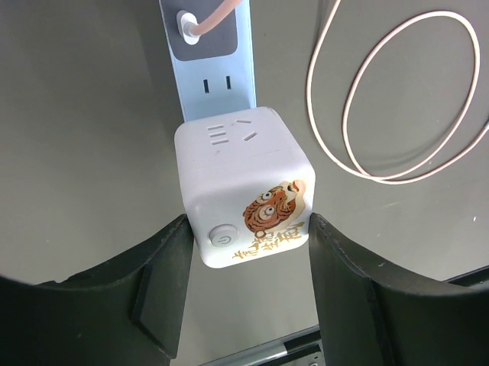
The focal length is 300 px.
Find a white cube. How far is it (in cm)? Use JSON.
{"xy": [244, 194], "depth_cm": 12.2}
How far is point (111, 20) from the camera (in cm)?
15.9
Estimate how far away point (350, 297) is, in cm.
8.0
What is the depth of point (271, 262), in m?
0.305
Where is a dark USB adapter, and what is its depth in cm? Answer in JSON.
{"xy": [215, 44], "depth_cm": 12.4}
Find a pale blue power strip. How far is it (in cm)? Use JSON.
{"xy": [218, 84], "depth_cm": 16.7}
